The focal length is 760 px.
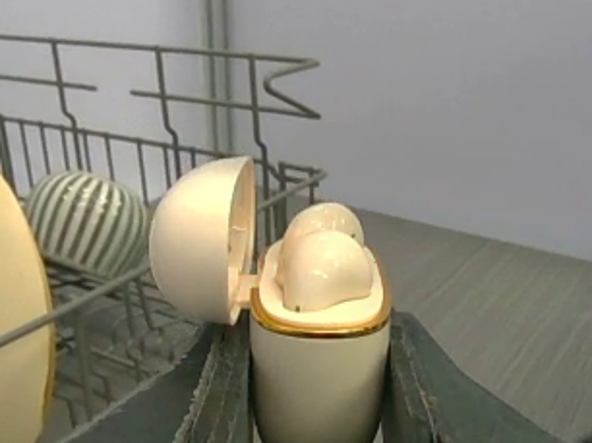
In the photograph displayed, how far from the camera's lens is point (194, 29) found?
1018 millimetres

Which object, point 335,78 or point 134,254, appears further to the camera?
point 335,78

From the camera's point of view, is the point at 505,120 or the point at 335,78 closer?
the point at 505,120

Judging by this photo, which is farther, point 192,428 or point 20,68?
point 20,68

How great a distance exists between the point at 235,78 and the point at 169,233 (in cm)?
94.4

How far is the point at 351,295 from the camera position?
11.7 cm

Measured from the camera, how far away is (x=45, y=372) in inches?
14.44

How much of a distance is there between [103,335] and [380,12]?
1.615ft

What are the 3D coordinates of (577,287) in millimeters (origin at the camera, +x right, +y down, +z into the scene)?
(278, 65, 733)

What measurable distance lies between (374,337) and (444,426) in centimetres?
3.0

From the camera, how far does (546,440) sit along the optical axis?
82 mm

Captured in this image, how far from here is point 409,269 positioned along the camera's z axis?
0.777 meters

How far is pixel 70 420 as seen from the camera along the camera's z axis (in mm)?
542

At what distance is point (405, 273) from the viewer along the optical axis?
0.767 meters

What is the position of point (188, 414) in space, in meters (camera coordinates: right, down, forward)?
(-0.013, 0.023, 0.090)

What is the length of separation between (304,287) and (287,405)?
1.8 centimetres

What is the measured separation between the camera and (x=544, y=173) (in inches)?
32.55

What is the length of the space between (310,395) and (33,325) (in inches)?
10.20

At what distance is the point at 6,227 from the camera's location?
1.211 ft

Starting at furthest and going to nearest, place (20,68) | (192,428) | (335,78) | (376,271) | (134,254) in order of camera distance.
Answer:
(335,78) > (20,68) > (134,254) > (376,271) > (192,428)

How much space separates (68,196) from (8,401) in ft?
0.817

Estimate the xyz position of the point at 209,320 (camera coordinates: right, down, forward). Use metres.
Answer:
(-0.014, 0.016, 0.122)

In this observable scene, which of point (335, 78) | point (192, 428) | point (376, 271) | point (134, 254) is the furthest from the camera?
point (335, 78)
